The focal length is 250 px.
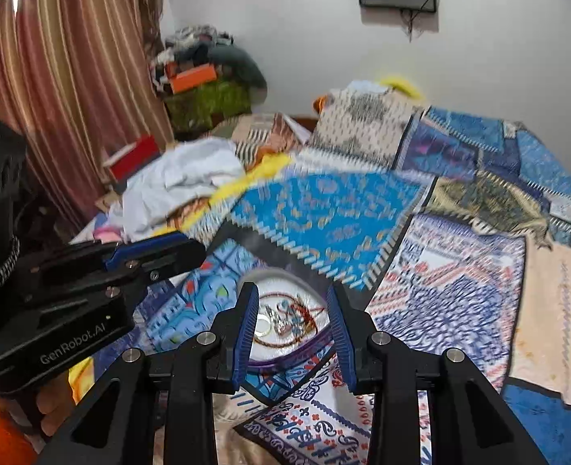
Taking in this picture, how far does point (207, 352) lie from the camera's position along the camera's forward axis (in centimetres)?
7.3

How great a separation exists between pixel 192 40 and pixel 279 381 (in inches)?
68.93

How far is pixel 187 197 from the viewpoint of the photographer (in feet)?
2.17

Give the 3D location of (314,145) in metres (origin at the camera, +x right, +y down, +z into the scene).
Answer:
(0.070, -0.211, 0.588)

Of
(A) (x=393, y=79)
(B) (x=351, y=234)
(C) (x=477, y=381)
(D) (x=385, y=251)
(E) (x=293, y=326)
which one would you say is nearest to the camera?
(C) (x=477, y=381)

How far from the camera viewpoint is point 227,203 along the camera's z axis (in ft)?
1.19

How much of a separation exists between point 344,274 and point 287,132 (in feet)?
2.70

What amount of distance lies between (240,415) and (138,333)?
0.17m

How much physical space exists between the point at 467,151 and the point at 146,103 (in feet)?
5.89

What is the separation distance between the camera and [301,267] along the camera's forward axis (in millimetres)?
279

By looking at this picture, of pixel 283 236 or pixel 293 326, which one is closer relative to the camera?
pixel 293 326

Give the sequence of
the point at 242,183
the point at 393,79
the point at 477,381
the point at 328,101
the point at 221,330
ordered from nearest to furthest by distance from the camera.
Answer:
the point at 477,381, the point at 221,330, the point at 242,183, the point at 328,101, the point at 393,79

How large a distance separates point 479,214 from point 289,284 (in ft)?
1.00

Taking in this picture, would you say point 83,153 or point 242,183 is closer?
point 242,183

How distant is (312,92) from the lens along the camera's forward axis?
55.59 inches

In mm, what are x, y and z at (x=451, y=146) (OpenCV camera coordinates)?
(407, -209, 496)

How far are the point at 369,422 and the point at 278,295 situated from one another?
0.14 meters

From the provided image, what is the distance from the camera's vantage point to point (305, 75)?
4.411ft

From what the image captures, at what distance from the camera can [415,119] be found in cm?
52.5

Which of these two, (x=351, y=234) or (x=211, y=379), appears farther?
(x=351, y=234)

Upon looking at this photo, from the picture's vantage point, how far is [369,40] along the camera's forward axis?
3.292 ft

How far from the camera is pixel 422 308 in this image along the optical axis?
20.4 centimetres

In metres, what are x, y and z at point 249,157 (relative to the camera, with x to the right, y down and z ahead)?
(-0.136, -0.282, 0.916)
